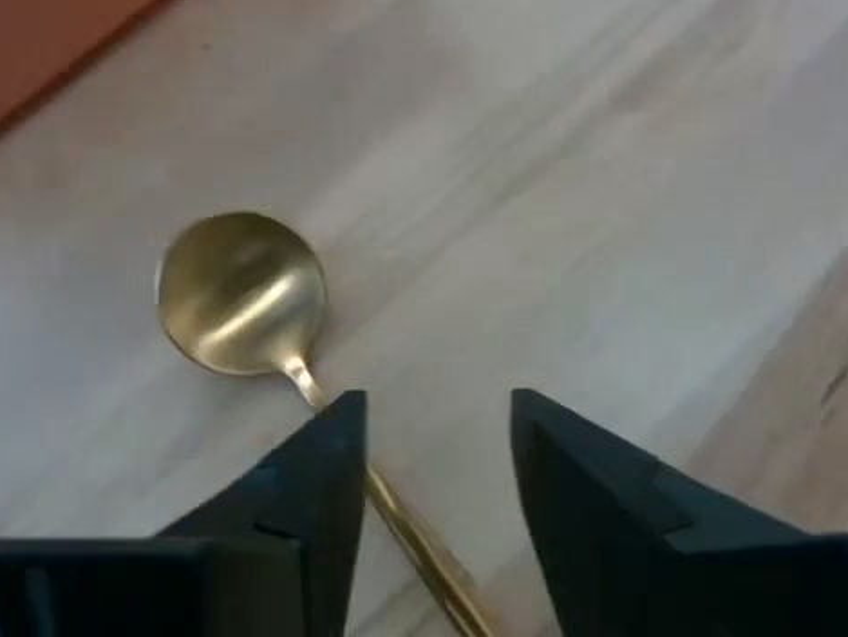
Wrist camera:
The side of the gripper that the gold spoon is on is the left.
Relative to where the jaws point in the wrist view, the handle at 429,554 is 4 centimeters down.
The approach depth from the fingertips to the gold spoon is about 4 centimeters.
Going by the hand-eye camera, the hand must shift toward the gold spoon up.
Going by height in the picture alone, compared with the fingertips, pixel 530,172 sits higher.
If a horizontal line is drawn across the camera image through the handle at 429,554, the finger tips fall above it.
